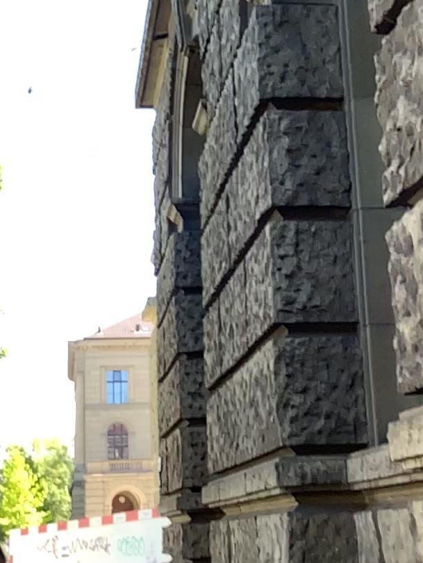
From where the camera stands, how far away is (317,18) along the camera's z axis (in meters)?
4.96

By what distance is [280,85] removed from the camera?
4.85 metres

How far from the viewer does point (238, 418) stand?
4.85 metres

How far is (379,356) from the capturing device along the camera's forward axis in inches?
177

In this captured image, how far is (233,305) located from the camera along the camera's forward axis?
4948 mm

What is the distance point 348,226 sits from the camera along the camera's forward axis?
475 cm

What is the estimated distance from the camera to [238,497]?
483cm
